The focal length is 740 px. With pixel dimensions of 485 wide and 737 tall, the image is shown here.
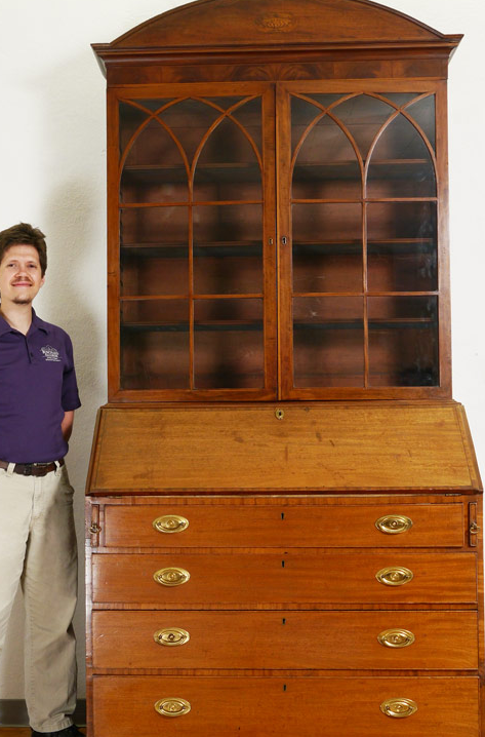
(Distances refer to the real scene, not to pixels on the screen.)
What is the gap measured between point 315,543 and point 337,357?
0.60 metres

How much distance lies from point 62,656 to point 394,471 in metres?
1.27

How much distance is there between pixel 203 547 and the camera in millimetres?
2214

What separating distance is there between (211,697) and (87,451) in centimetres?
105

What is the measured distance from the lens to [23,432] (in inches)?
93.2

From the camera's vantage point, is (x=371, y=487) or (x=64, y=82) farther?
(x=64, y=82)

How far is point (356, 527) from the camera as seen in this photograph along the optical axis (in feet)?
7.20

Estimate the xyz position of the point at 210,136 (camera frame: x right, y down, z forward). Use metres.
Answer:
(-0.10, -0.76, 2.44)

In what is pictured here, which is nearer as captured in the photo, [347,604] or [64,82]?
[347,604]

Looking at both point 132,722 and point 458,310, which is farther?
point 458,310

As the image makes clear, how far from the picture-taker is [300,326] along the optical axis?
2408mm

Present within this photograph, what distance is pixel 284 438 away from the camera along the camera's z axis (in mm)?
2305

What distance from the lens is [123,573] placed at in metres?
2.22

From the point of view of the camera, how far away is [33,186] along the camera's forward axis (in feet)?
9.40

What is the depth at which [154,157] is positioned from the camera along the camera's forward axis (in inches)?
96.7

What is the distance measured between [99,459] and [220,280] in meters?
0.69

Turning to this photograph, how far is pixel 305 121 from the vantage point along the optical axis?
2.41m

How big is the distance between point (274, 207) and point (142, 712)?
1.62 m

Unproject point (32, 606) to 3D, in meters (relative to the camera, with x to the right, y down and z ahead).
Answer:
(-0.70, 0.79, 2.46)

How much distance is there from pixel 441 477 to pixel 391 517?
196 millimetres

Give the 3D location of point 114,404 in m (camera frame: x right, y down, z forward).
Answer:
(-0.41, 0.12, 2.40)
